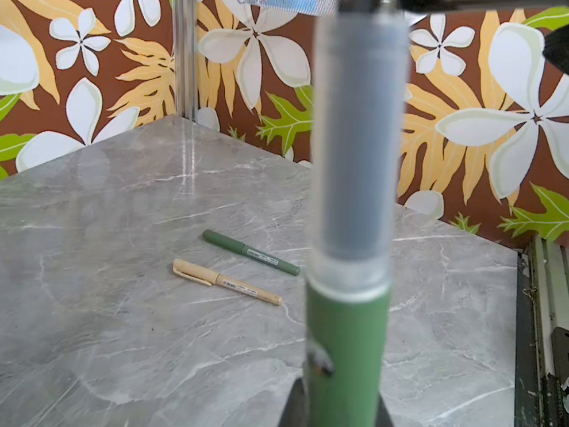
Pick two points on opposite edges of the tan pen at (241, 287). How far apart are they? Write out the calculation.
Physical size ~ 13.6 cm
Edge pixels: (172, 265), (282, 301)
Size in pixels = sqrt((282 - 172)**2 + (301 - 265)**2) = 116 px
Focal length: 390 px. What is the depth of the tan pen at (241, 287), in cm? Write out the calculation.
Depth = focal length * physical size / size in pixels = 390 * 13.6 / 116 = 45.7 cm
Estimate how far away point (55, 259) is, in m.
0.444
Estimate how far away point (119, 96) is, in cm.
69.4
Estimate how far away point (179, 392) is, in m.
0.347
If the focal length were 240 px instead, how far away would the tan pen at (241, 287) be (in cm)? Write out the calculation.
Depth = focal length * physical size / size in pixels = 240 * 13.6 / 116 = 28.1 cm
